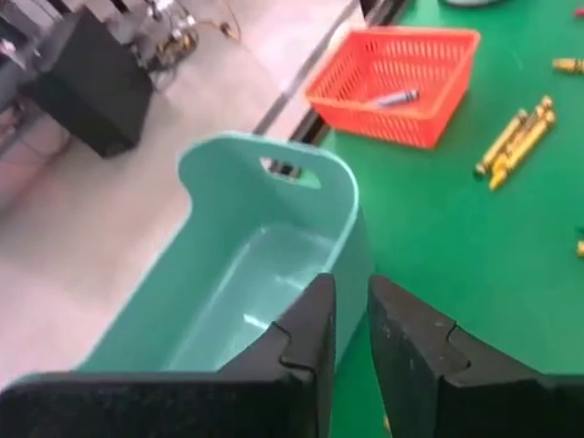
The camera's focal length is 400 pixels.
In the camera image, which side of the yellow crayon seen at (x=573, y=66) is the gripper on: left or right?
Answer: left
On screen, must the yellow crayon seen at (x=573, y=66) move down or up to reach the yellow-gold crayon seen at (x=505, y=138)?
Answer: down
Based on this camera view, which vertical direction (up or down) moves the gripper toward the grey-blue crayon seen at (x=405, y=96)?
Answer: up
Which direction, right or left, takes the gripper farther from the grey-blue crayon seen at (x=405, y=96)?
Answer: left
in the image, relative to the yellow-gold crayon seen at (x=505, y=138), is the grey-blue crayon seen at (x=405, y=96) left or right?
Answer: left
